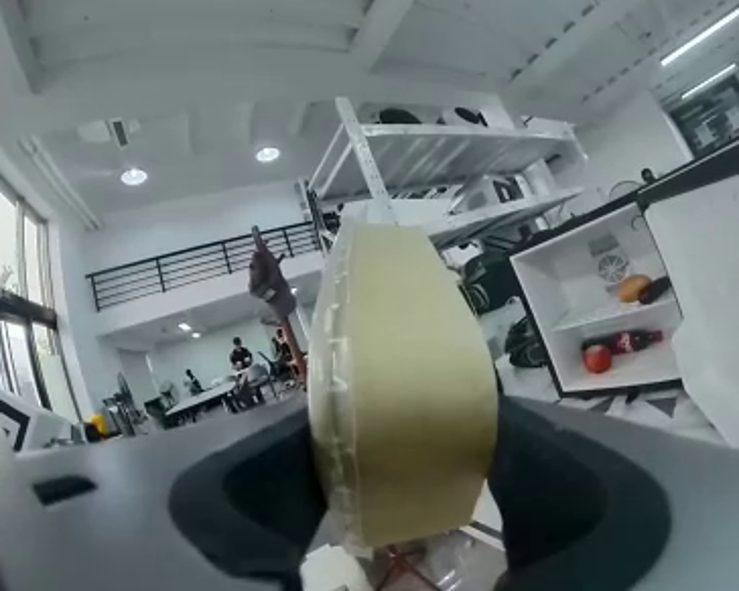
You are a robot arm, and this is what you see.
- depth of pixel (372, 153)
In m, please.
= 1.21
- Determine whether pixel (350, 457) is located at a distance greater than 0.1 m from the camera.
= No.
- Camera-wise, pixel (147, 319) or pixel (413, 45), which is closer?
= pixel (413, 45)
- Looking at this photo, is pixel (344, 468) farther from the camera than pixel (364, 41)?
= No.
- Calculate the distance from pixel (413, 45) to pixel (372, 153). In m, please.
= 1.38
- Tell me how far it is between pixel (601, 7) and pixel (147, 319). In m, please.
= 8.57
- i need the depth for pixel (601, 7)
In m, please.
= 1.46
